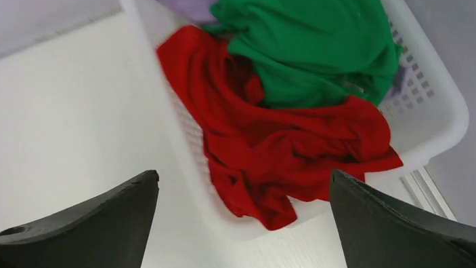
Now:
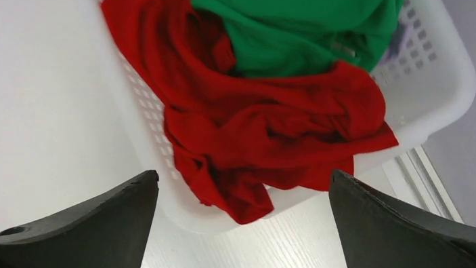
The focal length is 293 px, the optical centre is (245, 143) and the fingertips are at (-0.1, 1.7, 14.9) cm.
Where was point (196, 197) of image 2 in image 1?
[230, 208]
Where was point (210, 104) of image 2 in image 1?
[244, 129]
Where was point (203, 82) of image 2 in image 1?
[237, 112]
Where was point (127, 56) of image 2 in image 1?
[177, 91]
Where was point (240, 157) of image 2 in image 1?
[270, 173]
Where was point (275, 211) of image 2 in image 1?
[297, 221]
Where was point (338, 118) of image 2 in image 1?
[351, 142]
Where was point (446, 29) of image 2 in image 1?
[439, 71]
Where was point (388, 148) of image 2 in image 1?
[394, 168]
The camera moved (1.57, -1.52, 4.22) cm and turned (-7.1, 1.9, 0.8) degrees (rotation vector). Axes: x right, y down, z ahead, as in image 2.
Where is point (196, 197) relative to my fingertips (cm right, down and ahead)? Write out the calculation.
Same point in image 1: (230, 208)
Lens distortion: small
With the camera's turn undone = (230, 208) rotated by (7.1, -1.9, -0.8) degrees = (221, 171)
Shift in y = 171 - 197 = -26 px
Pixels from centre = 171 - 143 = 28 px
Depth = (focal length * move down - pixels from centre * move ahead) / shift = (293 * (-1.52) - 28 * 4.22) / (-26) = (-445.36 - 118.16) / (-26) = -563.52 / (-26) = 21.7 cm
Right of the camera = (x - centre x) * depth / focal length = (196 - 245) * 21.7 / 293 = -3.6 cm
Down from the camera = (y - centre y) * depth / focal length = (197 - 143) * 21.7 / 293 = 4.0 cm
From the fingertips = (right, down, depth) - fingertips = (-3.6, 4.0, 21.7) - (-0.1, 1.7, 14.9) = (-3.5, 2.3, 6.8) cm
Would closing now pinch that exact spot? no
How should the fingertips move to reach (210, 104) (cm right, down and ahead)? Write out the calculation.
Same point in image 1: (244, 129)
Lens distortion: small
With the camera's turn undone = (244, 129) rotated by (7.1, -1.9, -0.8) degrees = (234, 92)
Shift in x = 234 - 210 = 24 px
Pixels from centre = 234 - 245 = -11 px
Depth = (focal length * move right - pixels from centre * move ahead) / shift = (293 * 1.57 - (-11) * 4.22) / 24 = (460.01 - (-46.42)) / 24 = 506.43 / 24 = 21.1 cm
Right of the camera = (x - centre x) * depth / focal length = (210 - 245) * 21.1 / 293 = -2.5 cm
Down from the camera = (y - centre y) * depth / focal length = (104 - 143) * 21.1 / 293 = -2.8 cm
From the fingertips = (right, down, depth) - fingertips = (-2.5, -2.8, 21.1) - (-0.1, 1.7, 14.9) = (-2.4, -4.5, 6.2) cm
Would closing now pinch that exact spot? no
